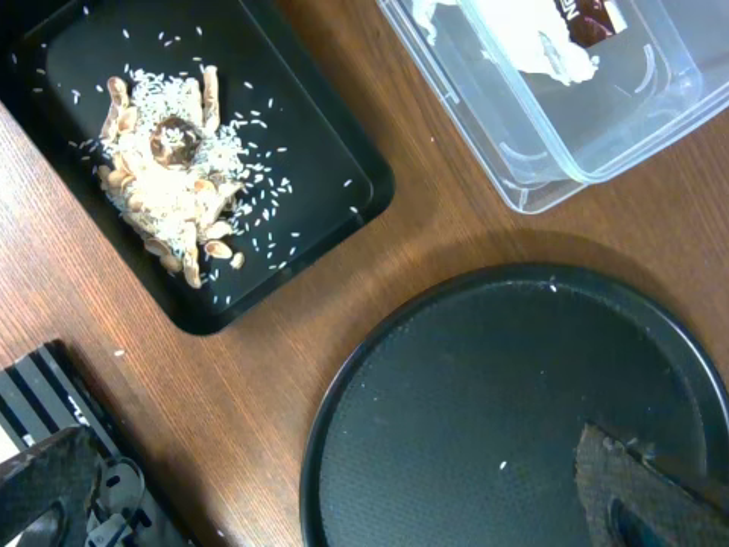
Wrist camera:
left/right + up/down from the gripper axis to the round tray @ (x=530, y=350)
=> It's 15.5 cm right and 16.1 cm down.
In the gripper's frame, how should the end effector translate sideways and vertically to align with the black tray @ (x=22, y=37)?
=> You'd move 23.6 cm left and 7.1 cm up.
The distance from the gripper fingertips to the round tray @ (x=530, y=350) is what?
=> approx 34.7 cm
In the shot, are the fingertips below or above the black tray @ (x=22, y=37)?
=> In the shot, the fingertips are below the black tray @ (x=22, y=37).
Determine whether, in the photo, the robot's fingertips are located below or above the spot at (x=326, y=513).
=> The robot's fingertips appear above the spot at (x=326, y=513) in the photo.
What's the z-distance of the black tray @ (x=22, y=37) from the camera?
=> 35.9 cm or so.
